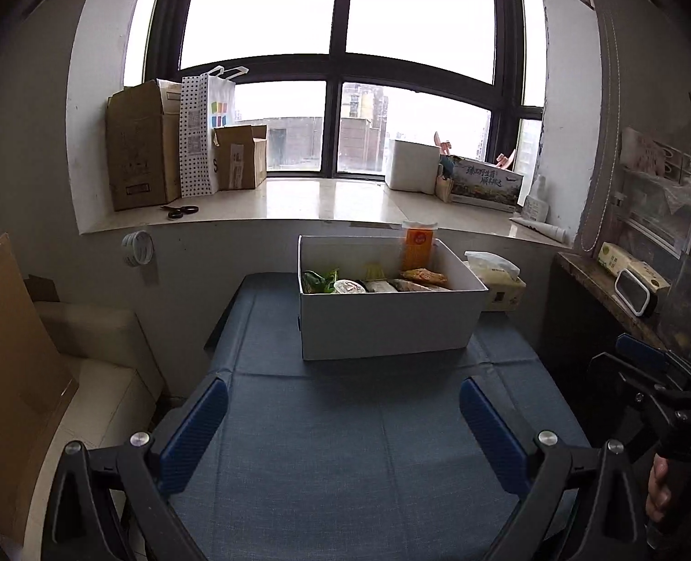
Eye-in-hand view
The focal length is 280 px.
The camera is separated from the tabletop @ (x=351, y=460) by 28 cm.
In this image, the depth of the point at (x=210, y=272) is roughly 63 cm.
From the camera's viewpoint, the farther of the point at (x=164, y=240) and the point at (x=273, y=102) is the point at (x=273, y=102).
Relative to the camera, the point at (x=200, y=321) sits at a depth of 70 cm.
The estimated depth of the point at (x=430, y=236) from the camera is 55 cm.
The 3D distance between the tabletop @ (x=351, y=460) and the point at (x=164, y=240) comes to 62 cm.
